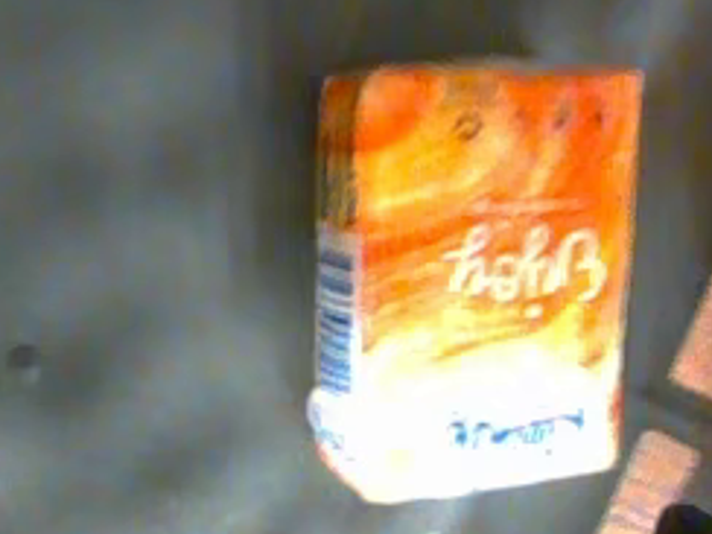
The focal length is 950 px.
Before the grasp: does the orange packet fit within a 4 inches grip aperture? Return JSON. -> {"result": true}
